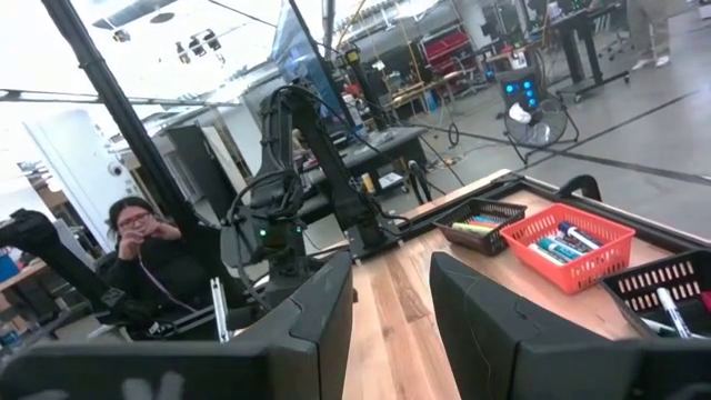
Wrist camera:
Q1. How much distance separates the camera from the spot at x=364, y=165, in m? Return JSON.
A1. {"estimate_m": 1.261}

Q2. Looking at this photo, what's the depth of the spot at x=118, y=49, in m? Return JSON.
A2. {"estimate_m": 3.638}

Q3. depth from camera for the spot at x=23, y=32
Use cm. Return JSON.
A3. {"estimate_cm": 286.2}

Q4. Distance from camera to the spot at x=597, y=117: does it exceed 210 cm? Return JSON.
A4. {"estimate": true}

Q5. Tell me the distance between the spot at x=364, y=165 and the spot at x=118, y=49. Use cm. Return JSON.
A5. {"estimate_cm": 370.4}

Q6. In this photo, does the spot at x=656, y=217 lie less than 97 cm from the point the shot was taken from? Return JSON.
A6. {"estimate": false}

